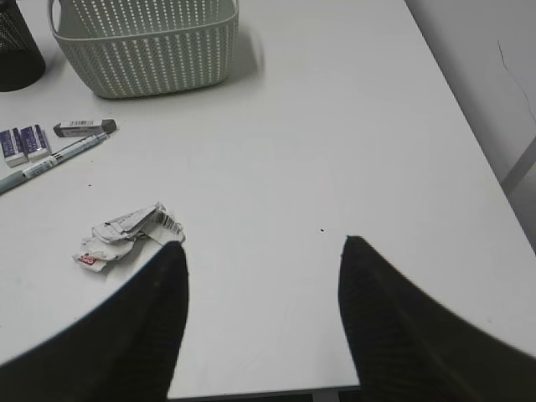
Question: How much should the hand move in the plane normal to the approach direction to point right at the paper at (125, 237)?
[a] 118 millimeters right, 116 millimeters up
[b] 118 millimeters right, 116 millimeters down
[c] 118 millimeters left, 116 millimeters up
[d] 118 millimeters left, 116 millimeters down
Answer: [d]

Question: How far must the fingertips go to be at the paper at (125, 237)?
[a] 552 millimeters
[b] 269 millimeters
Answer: [b]

